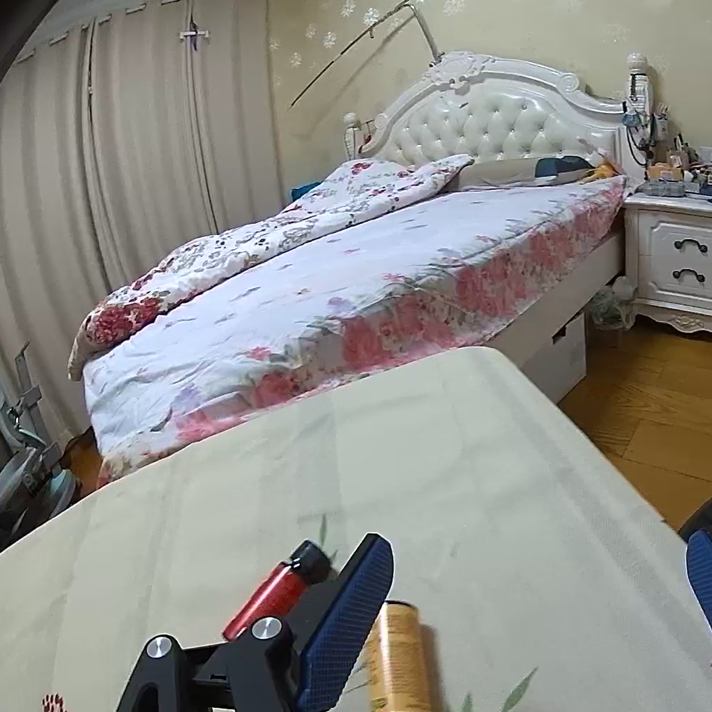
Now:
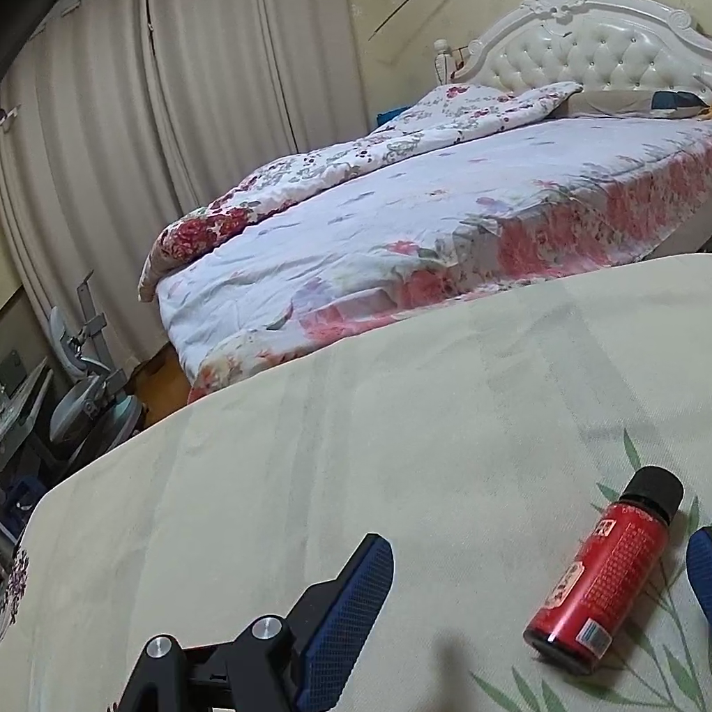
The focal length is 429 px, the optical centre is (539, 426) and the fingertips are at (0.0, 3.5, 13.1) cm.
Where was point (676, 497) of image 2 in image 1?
[319, 564]
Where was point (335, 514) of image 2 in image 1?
[166, 574]
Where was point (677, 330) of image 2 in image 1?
[395, 432]
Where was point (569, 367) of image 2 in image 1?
[309, 467]
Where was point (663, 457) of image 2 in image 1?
[340, 534]
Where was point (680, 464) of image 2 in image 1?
[348, 540]
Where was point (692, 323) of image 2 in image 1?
[410, 425]
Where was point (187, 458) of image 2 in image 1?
[93, 531]
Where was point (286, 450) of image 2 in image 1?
[149, 528]
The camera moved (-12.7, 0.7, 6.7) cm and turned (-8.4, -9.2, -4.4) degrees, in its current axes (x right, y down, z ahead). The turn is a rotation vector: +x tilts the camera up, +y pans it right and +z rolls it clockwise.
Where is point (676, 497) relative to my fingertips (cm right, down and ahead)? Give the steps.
Same point in image 1: (319, 564)
Lens distortion: too large to triangulate
Estimated depth ≈ 13.7 cm
Right of the camera ≈ 4.6 cm
Down from the camera ≈ 2.4 cm
From the fingertips = (right, down, depth) - fingertips = (4.6, 2.4, 13.7) - (0.0, 3.5, 13.1) = (4.6, -1.1, 0.6) cm
Between the fingers? maybe
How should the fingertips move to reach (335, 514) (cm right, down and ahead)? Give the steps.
Same point in image 1: (166, 574)
Lens distortion: too large to triangulate
Estimated depth ≈ 16.6 cm
Right of the camera ≈ -8.7 cm
Down from the camera ≈ 3.8 cm
From the fingertips = (right, down, depth) - fingertips = (-8.7, 3.8, 16.6) - (0.0, 3.5, 13.1) = (-8.7, 0.3, 3.5) cm
Between the fingers? no
